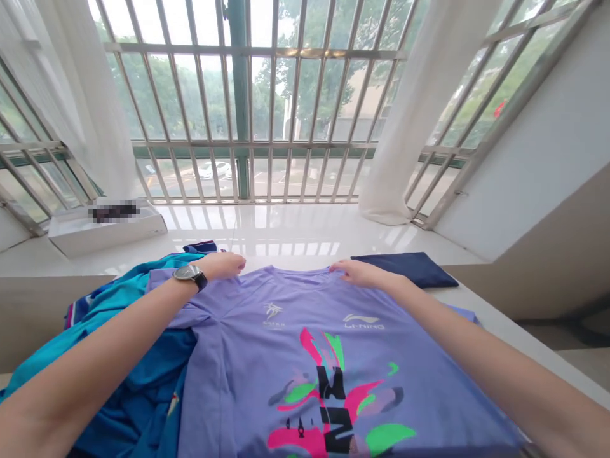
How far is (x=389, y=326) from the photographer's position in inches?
17.55

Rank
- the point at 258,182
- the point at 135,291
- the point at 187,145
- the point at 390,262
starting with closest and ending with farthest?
the point at 135,291, the point at 390,262, the point at 187,145, the point at 258,182

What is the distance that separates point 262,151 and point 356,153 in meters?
0.499

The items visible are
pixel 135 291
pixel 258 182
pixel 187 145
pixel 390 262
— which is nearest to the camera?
pixel 135 291

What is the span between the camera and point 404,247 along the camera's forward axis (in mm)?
1216

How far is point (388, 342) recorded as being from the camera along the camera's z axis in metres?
0.406

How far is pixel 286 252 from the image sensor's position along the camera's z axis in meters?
1.555

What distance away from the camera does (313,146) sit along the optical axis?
1.028m

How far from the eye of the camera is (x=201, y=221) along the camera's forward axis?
3.999 ft

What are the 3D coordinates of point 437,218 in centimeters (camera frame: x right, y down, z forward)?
(56.7, -6.4, 101.6)

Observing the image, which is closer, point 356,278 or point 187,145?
point 356,278

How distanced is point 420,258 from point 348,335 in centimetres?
38.2

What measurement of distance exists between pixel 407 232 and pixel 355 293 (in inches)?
32.40

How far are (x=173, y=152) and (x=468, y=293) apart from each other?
1.294m

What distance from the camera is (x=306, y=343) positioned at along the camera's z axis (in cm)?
37.0

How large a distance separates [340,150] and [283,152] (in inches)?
11.73

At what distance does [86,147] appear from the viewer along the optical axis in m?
0.684

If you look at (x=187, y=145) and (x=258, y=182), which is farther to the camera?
(x=258, y=182)

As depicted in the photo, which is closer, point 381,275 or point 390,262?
point 381,275

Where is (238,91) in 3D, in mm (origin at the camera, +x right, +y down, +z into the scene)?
(-293, -796, 814)

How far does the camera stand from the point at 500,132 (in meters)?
0.778

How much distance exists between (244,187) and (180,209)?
45.4 centimetres

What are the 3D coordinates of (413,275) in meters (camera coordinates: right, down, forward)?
(0.266, 0.155, 0.572)
